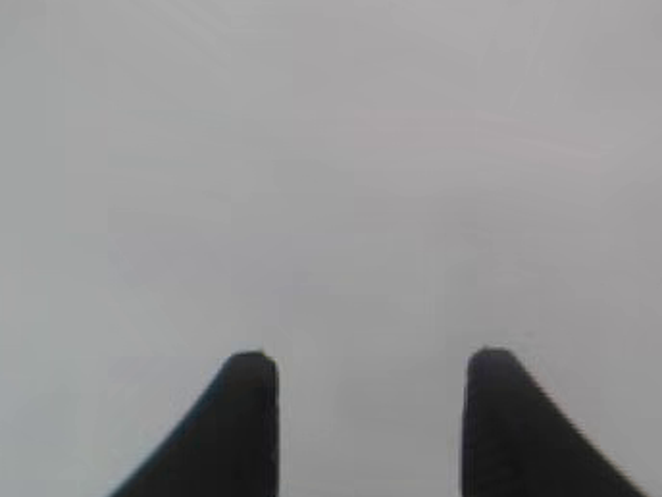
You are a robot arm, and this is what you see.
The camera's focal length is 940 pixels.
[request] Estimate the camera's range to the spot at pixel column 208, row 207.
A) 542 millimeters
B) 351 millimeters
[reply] B
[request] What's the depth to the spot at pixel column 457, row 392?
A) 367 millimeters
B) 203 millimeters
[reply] A
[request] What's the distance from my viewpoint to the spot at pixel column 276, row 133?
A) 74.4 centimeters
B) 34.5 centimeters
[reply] B
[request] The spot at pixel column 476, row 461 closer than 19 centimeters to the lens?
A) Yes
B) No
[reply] A
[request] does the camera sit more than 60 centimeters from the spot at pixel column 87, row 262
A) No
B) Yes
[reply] A
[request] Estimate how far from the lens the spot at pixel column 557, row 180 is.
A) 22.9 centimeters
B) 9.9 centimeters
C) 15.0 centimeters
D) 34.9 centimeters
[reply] D
